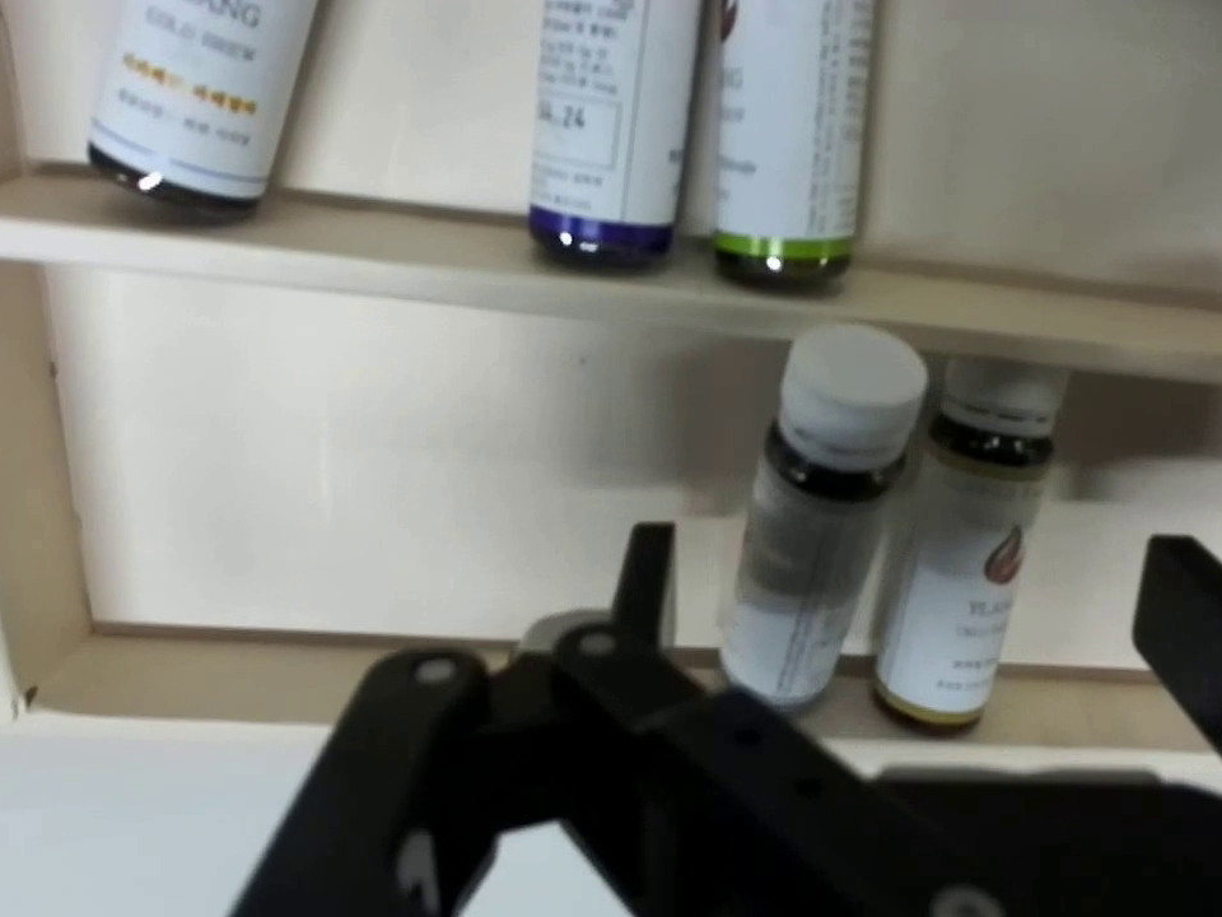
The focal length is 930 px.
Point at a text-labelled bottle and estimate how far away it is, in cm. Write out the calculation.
Position in the image: (985, 456)
Edges: (910, 529), (1024, 557)
Size in pixels = sqrt((1024 - 910)^2 + (557 - 529)^2) = 117 px
Actual size: about 2.3 cm
Depth = focal length * actual size / size in pixels = 930 * 2.3 / 117 = 18.3 cm
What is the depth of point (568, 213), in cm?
14.7
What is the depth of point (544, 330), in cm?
17.5
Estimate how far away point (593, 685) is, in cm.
10.8
